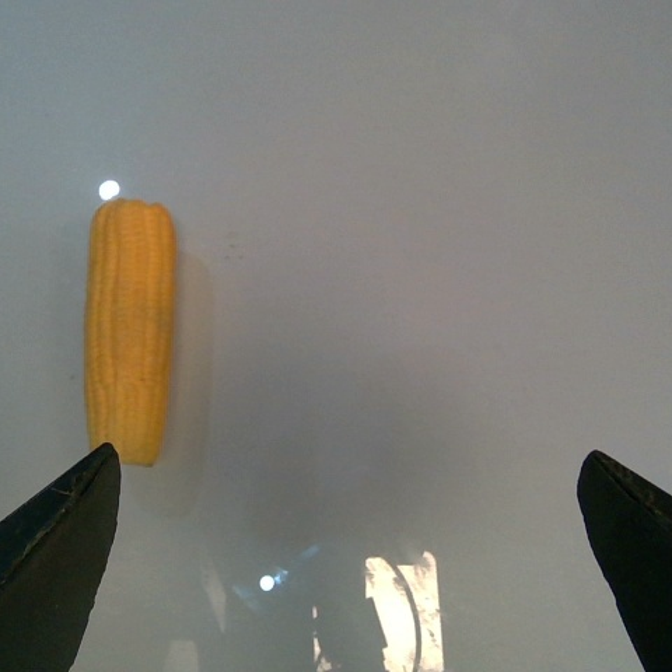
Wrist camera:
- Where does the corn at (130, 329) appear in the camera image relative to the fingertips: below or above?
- Above.
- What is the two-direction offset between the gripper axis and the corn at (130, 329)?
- Left 10.2 centimetres, down 7.6 centimetres.
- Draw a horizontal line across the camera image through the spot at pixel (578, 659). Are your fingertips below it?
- No.
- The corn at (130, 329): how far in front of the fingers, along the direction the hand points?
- Approx. 19.0 centimetres.
